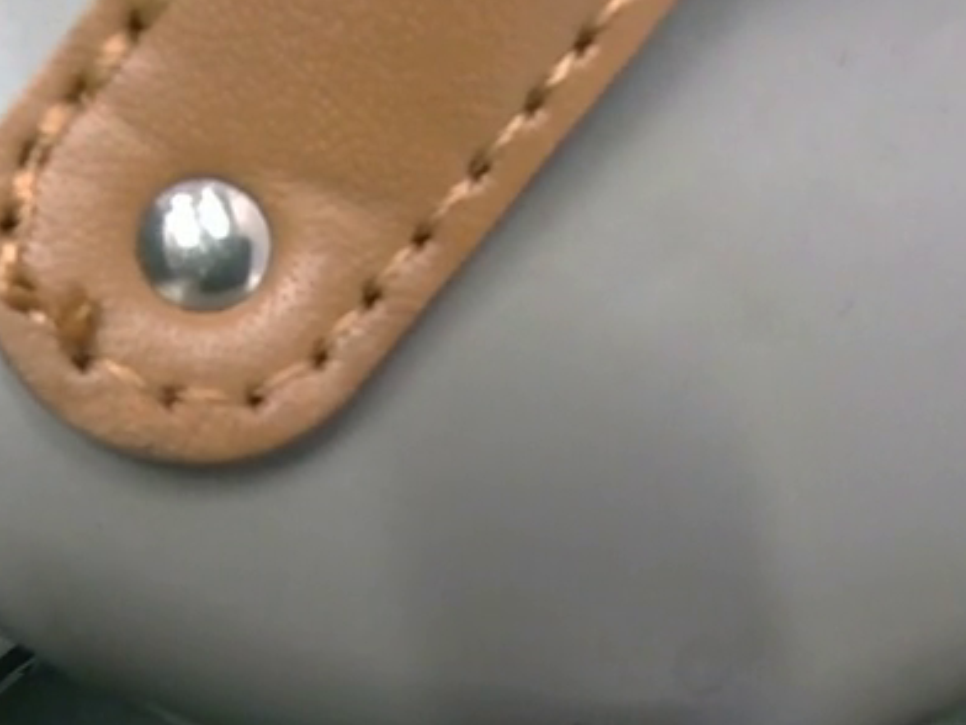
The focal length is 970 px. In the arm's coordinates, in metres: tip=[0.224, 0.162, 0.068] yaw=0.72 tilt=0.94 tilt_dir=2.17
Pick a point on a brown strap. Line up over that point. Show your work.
Brown strap: pixel (358, 28)
Spot straight below the gripper: (405, 544)
Error right in the picture ≈ -0.015 m
Error up in the picture ≈ 0.033 m
Picture right, in the arm's axes = (cos(yaw), sin(yaw)) = (cos(0.72), sin(0.72)) = (0.752, 0.659)
Picture up, in the arm's axes = (-sin(yaw), cos(yaw)) = (-0.659, 0.752)
Move = error right * picture right + error up * picture up = -0.015 * (0.752, 0.659) + 0.033 * (-0.659, 0.752) = (-0.033, 0.015) m
Goal = tip + move = (0.224, 0.162) + (-0.033, 0.015) = (0.191, 0.177) m
Length of the move = sqrt((-0.033)^2 + 0.015^2) = 0.036 m
Already lined up (within 0.02 m)? 0.036 >= 0.02, so no
